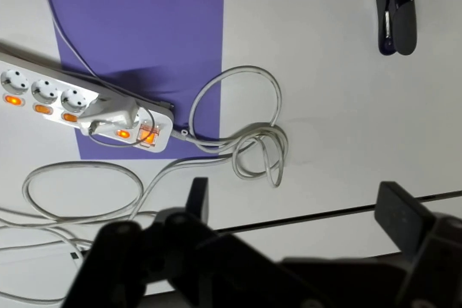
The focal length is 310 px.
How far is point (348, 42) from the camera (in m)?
0.551
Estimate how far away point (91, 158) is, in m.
0.593
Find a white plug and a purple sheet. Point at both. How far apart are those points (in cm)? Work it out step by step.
White plug: pixel (109, 114), depth ≈ 43.8 cm
Purple sheet: pixel (147, 42), depth ≈ 50.7 cm
Offset in the image plane ≈ 13.1 cm
Depth offset = 50.7 - 43.8 = 6.9 cm
Distance = sqrt(offset in the image plane^2 + depth offset^2) = sqrt(13.1^2 + 6.9^2) = 14.8 cm
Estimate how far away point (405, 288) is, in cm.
7.5
